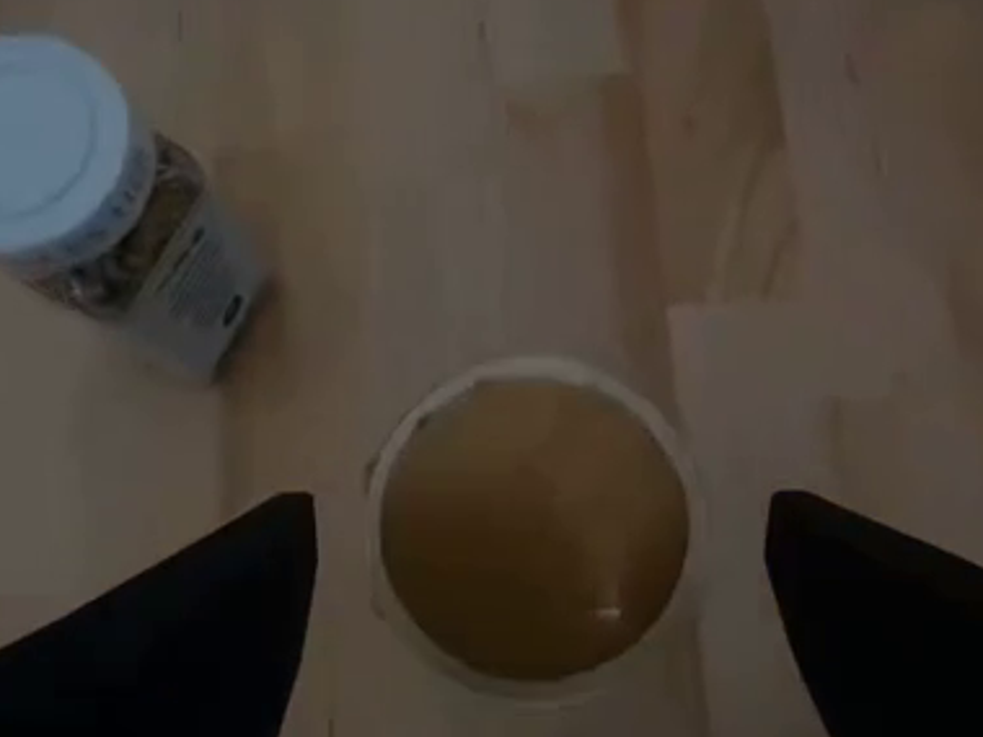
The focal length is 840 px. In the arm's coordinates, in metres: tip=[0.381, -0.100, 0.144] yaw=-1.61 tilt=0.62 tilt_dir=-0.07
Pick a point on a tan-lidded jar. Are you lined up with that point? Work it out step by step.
Tan-lidded jar: at (536, 526)
Where the gripper would land, going straight down: (533, 555)
Gap right in the picture ≈ 0.001 m
Gap up in the picture ≈ 0.005 m
Picture right, in the arm's axes = (cos(yaw), sin(yaw)) = (cos(-1.61), sin(-1.61)) = (-0.039, -0.999)
Picture up, in the arm's axes = (-sin(yaw), cos(yaw)) = (0.999, -0.039)
Move = gap right × picture right + gap up × picture up = 0.001 × (-0.039, -0.999) + 0.005 × (0.999, -0.039) = (0.005, -0.001) m
New position = tip + move = (0.381, -0.100) + (0.005, -0.001) = (0.386, -0.101) m
Distance to move = √(0.005² + (-0.001)²) = 0.005 m
Lined up (within 0.02 m)? 0.005 < 0.02, so yes
